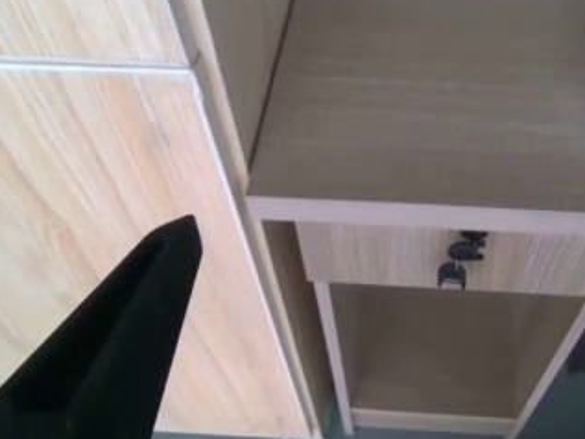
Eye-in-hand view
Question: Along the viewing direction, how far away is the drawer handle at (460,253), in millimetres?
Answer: 470 millimetres.

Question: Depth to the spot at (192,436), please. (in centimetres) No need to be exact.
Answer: Roughly 109 centimetres from the viewpoint.

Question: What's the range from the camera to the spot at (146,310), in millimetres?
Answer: Its depth is about 107 millimetres.

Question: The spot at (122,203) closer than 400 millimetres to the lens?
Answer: no

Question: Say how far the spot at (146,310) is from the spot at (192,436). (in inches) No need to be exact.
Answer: Just about 42 inches.

